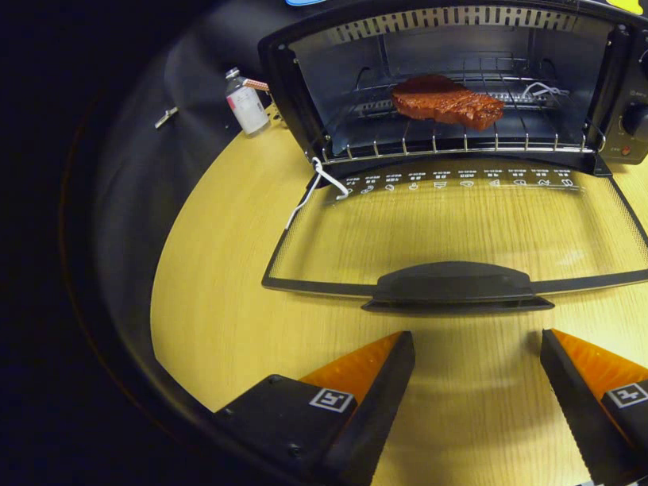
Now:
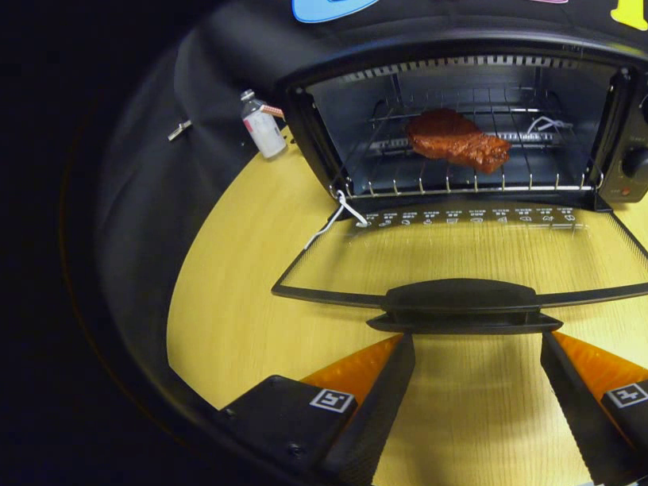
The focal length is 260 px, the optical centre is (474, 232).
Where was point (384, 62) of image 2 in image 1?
[370, 14]
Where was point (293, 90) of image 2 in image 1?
[275, 47]
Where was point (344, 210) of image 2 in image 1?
[322, 178]
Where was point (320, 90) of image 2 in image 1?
[303, 51]
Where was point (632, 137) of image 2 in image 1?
[632, 92]
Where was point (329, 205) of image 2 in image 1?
[308, 173]
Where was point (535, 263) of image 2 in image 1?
[533, 225]
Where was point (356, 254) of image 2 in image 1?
[337, 224]
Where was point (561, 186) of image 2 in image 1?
[559, 147]
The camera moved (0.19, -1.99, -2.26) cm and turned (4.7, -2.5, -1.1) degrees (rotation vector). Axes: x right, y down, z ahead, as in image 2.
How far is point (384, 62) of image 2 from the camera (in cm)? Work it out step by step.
In image 1: (370, 14)
Lens distortion: too large to triangulate
Estimated depth ~ 12.7 cm
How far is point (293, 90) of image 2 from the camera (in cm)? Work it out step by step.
In image 1: (275, 47)
Lens distortion: too large to triangulate
Estimated depth ~ 12.8 cm
